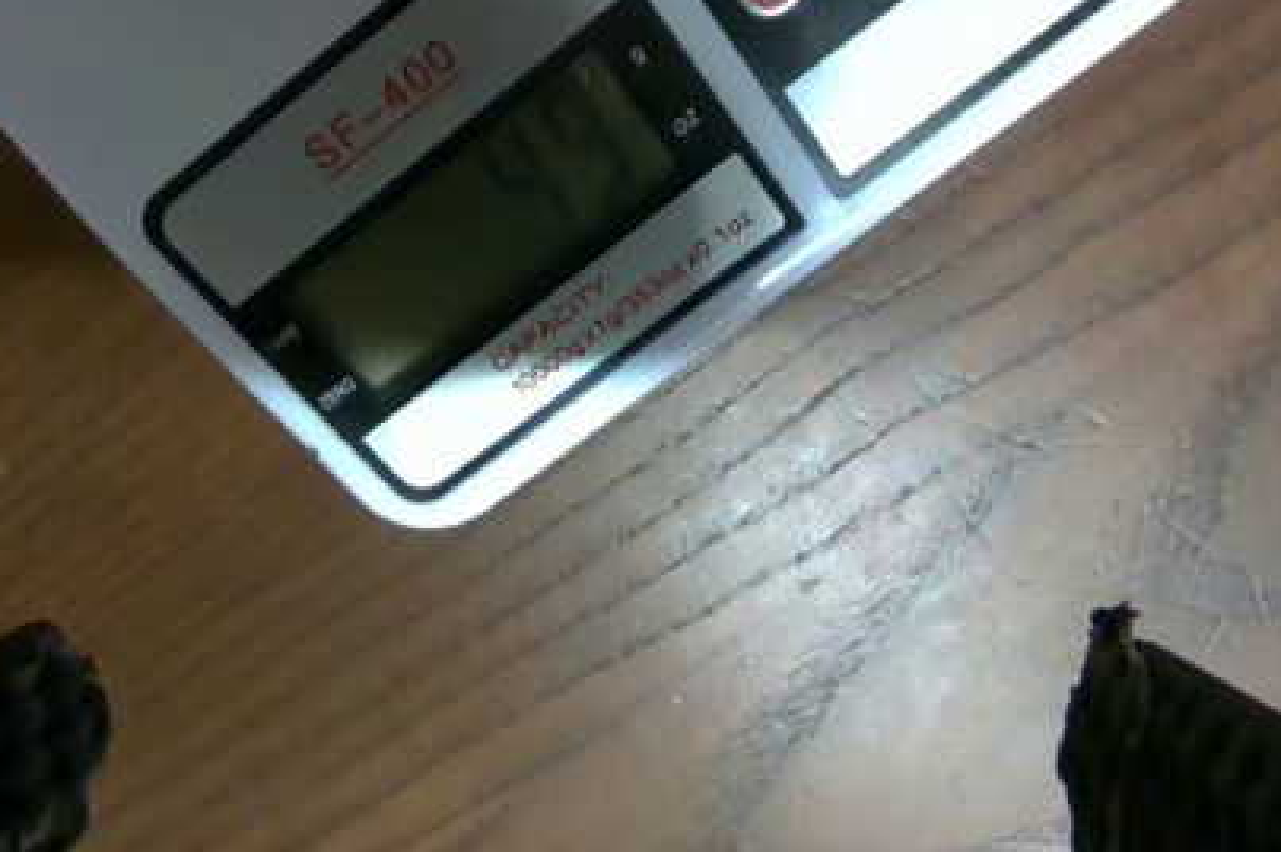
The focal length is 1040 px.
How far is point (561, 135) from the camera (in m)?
0.133
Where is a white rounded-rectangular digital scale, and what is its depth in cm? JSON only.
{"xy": [475, 81], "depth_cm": 13.0}
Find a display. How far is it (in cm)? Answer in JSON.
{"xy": [503, 217], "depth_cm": 13.6}
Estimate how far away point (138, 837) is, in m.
0.181
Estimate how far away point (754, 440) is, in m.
0.165
